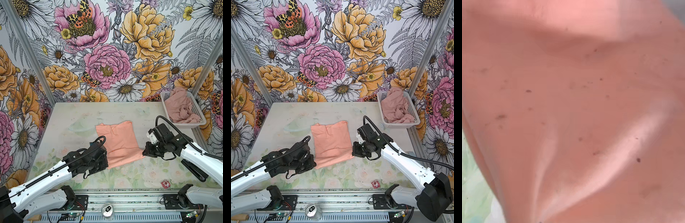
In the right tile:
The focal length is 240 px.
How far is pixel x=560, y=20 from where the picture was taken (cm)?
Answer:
In camera coordinates, pixel x=560, y=20 has a depth of 20.9 cm.
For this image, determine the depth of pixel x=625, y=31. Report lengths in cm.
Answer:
Pixel x=625, y=31 sits 24.9 cm from the camera.
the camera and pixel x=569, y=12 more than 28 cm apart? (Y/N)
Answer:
N
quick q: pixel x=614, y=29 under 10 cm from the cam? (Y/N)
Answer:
N
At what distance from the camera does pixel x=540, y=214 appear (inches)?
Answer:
From the lens, pixel x=540, y=214 is about 3.6 in away.
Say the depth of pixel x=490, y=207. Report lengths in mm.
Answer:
In this image, the depth of pixel x=490, y=207 is roughly 228 mm.
